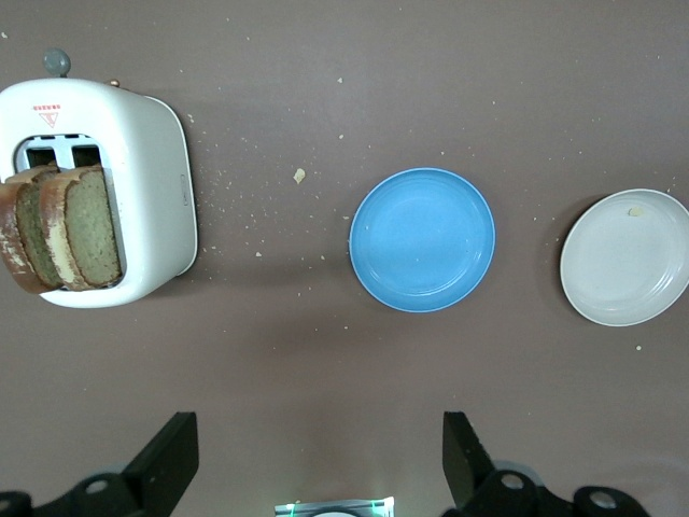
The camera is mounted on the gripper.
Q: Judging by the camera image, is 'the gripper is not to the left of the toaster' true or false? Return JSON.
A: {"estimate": "true"}
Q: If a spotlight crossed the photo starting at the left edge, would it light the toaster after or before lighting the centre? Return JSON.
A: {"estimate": "before"}
